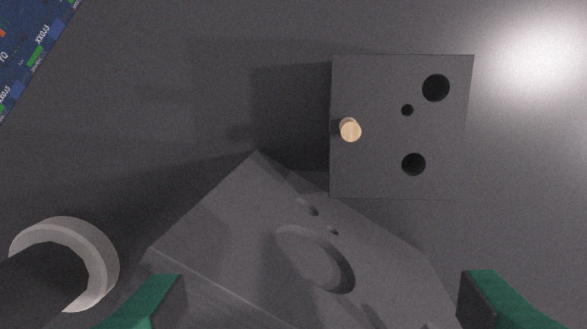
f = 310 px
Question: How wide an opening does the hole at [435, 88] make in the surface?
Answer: 1.6 cm

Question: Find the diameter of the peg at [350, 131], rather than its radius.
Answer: 1.1 cm

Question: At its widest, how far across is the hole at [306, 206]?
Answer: 2.0 cm

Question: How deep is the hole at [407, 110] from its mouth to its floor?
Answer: 0.9 cm

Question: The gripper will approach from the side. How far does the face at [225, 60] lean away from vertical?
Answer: 90°

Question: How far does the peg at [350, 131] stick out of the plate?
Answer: 2.3 cm

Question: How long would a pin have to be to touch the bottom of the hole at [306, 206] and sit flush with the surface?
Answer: 0.4 cm

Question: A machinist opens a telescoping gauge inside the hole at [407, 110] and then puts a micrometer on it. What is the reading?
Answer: 0.8 cm

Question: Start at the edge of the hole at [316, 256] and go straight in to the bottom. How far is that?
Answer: 0.6 cm

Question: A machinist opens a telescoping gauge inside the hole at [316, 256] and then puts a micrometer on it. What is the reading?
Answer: 4.9 cm

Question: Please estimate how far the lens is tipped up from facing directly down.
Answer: 16°

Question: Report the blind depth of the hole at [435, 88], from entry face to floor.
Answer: 1.6 cm

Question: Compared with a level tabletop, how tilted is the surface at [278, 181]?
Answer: 90°

